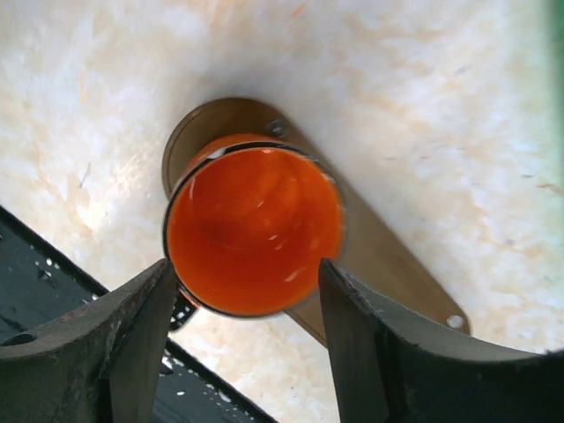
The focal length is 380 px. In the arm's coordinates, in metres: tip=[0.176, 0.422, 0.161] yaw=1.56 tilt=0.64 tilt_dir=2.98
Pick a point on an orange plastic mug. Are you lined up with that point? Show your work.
Orange plastic mug: at (255, 213)
Spot straight below the gripper: (229, 200)
Gap right in the picture ~ 0.018 m
Gap up in the picture ~ -0.009 m
Picture right, in the arm's axes = (cos(yaw), sin(yaw)) = (cos(1.56), sin(1.56)) = (0.011, 1.000)
Picture up, in the arm's axes = (-sin(yaw), cos(yaw)) = (-1.000, 0.011)
Move = gap right * picture right + gap up * picture up = 0.018 * (0.011, 1.000) + (-0.009) * (-1.000, 0.011) = (0.009, 0.018) m
New position = tip + move = (0.176, 0.422) + (0.009, 0.018) = (0.185, 0.440) m
Distance to move = sqrt(0.009**2 + 0.018**2) = 0.02012 m
Lined up (within 0.02 m)? 0.02012 >= 0.02, so no
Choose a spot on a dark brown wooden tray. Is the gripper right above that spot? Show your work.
Dark brown wooden tray: at (376, 257)
Spot straight below the gripper: (229, 200)
Gap right in the picture ~ 0.110 m
Gap up in the picture ~ -0.044 m
Picture right, in the arm's axes = (cos(yaw), sin(yaw)) = (cos(1.56), sin(1.56)) = (0.011, 1.000)
Picture up, in the arm's axes = (-sin(yaw), cos(yaw)) = (-1.000, 0.011)
Move = gap right * picture right + gap up * picture up = 0.110 * (0.011, 1.000) + (-0.044) * (-1.000, 0.011) = (0.045, 0.110) m
New position = tip + move = (0.176, 0.422) + (0.045, 0.110) = (0.221, 0.532) m
Distance to move = sqrt(0.045**2 + 0.110**2) = 0.119 m
Lined up (within 0.02 m)? 0.119 >= 0.02, so no
